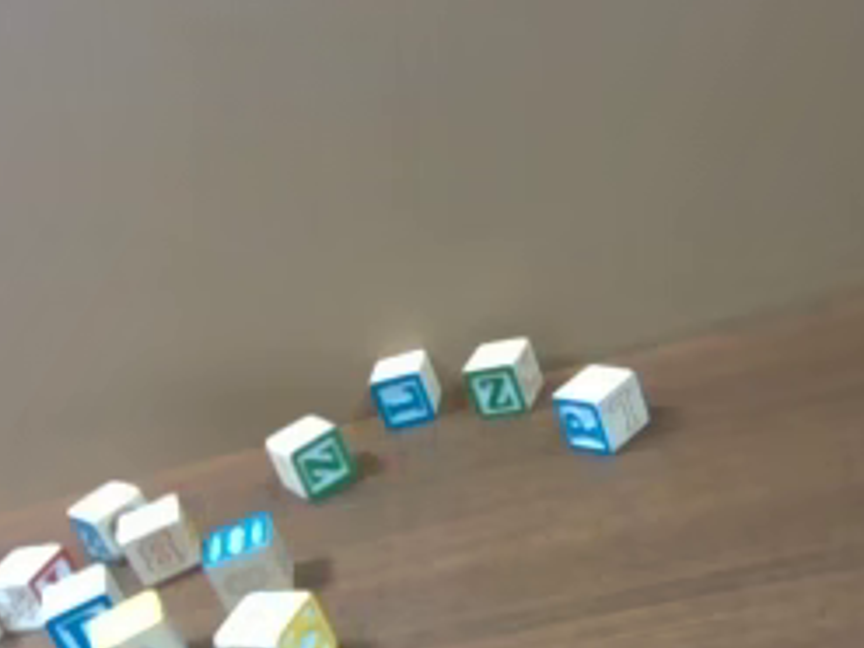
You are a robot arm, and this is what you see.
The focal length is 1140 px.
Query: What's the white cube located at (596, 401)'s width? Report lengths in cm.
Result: 4.2 cm or so.
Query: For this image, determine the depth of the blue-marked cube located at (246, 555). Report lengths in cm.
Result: 49.1 cm or so.
